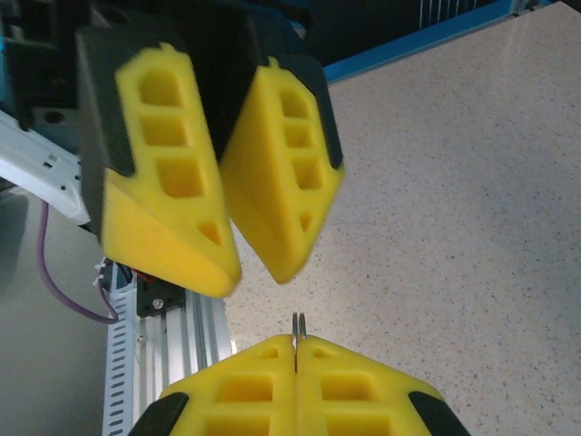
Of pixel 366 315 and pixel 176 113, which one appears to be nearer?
pixel 176 113

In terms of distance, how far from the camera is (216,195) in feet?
0.288

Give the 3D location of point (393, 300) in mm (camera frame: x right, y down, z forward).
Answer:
(122, 94, 425)

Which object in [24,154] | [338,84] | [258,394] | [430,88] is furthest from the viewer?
[338,84]

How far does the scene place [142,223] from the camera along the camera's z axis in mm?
82

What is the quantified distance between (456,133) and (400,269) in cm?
24.1

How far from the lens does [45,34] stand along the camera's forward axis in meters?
0.104

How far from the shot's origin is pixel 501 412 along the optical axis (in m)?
0.342

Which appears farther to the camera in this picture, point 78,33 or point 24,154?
point 24,154

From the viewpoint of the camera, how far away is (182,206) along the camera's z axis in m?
0.083

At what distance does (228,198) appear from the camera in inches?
5.27

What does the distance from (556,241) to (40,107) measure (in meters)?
0.499

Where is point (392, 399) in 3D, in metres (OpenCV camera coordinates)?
(0.017, 0.031, 0.061)

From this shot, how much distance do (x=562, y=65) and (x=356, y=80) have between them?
32.3 cm

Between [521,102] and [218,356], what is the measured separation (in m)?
0.570

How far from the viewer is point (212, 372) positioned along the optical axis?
0.071 metres

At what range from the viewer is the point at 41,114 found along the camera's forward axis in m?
0.120

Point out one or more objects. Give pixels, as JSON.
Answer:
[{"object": "thin metal keyring", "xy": [296, 325]}]
